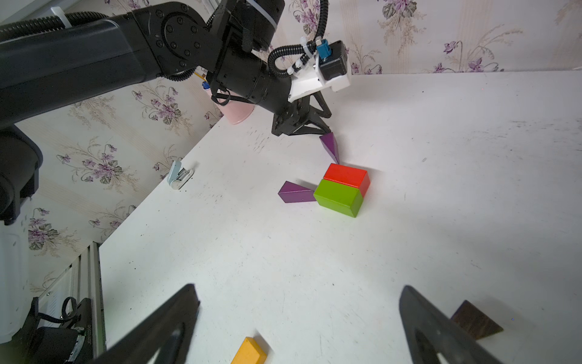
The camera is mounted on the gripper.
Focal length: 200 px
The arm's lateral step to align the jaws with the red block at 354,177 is 3.3 in to the right.
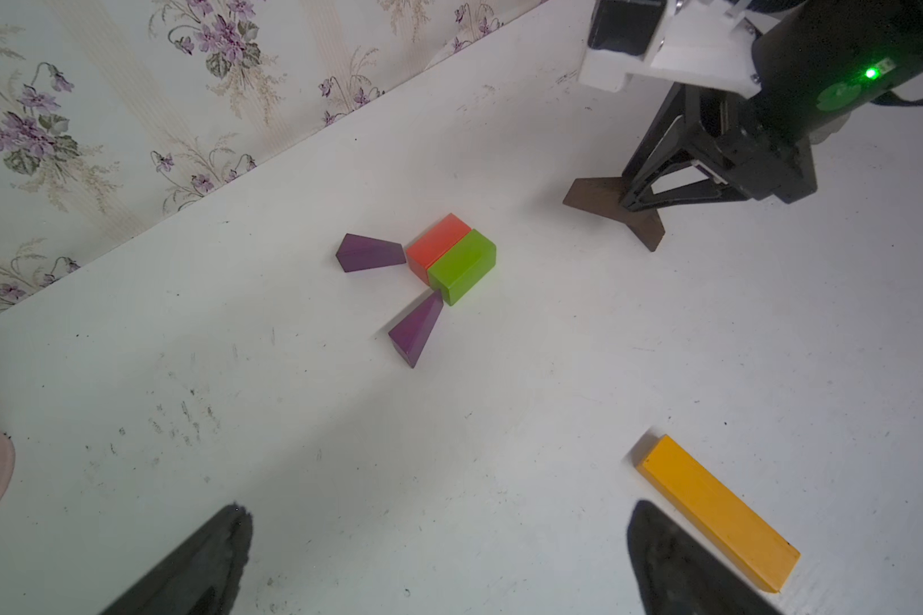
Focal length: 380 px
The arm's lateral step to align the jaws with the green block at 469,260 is 1.1 in to the right.
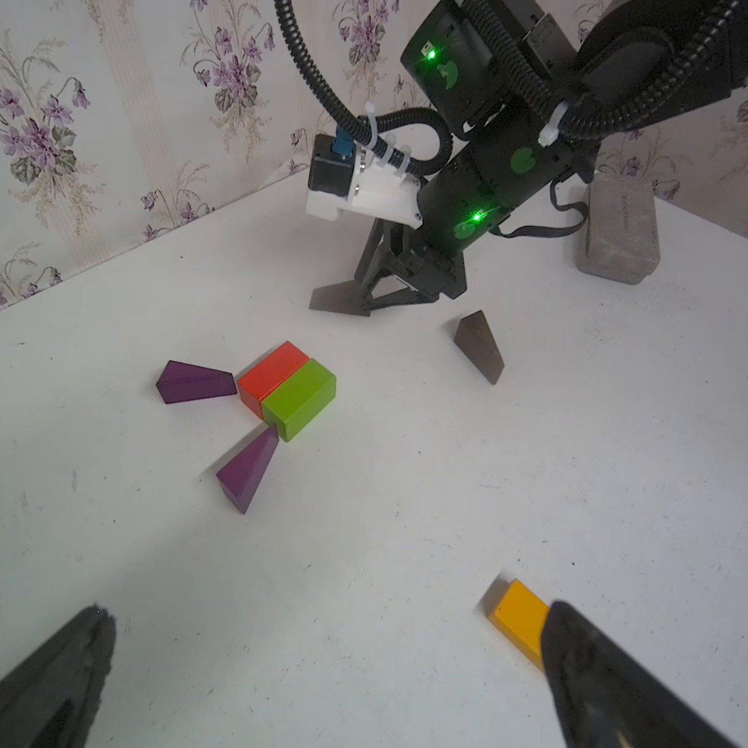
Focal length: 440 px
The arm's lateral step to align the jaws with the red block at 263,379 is 2.1 in to the left.
